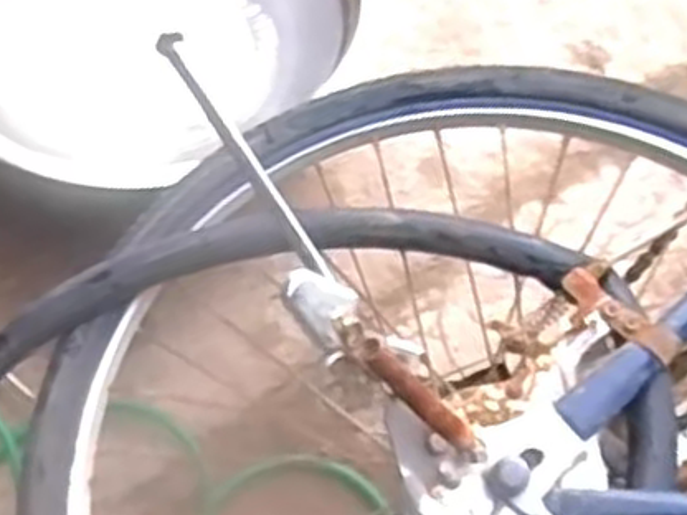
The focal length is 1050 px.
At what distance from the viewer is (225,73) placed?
2.891ft

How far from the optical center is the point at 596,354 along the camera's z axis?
0.62 m

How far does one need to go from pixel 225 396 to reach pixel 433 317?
171 millimetres

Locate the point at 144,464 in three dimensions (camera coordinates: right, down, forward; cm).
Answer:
(-14.1, 14.6, 73.4)

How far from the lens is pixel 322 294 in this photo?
0.52 meters

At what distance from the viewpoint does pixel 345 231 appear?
646 millimetres

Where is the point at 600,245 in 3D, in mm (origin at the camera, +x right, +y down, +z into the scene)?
(202, -11, 887)

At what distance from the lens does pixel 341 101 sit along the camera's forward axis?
0.70 meters

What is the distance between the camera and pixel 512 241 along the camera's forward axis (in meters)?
0.65

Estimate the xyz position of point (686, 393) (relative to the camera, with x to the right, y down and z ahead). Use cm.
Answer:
(21.5, 8.6, 71.7)

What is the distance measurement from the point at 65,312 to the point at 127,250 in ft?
0.19

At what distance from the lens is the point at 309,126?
27.56 inches

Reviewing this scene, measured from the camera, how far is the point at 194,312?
0.79m

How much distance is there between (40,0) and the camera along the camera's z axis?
87.1cm

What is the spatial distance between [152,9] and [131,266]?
1.054ft

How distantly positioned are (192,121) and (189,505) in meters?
0.30

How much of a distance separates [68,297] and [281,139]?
17.5cm
